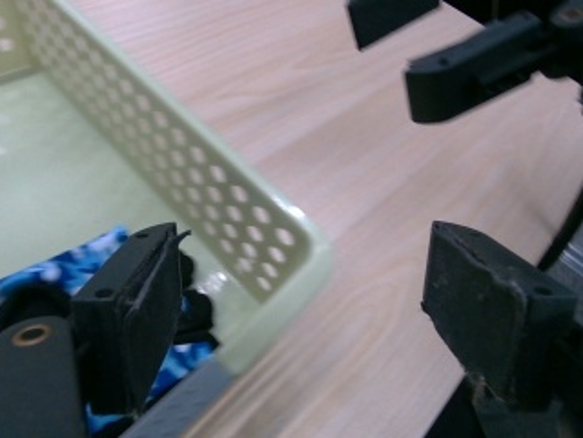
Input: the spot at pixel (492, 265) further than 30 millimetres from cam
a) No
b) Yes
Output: b
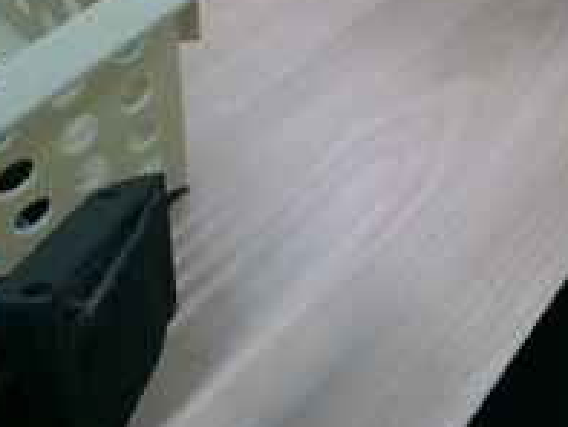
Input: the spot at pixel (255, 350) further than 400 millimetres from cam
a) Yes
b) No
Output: b
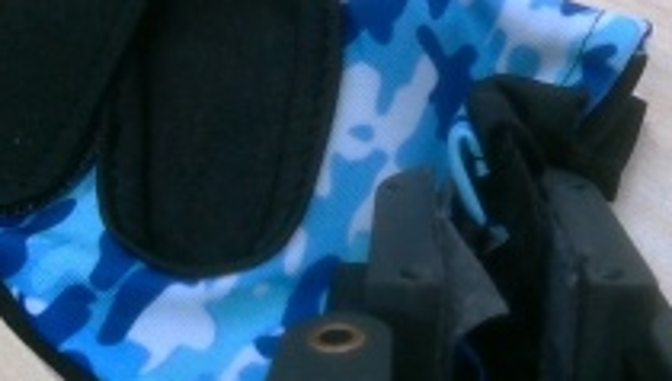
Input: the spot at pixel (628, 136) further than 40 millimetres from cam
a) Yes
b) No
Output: a
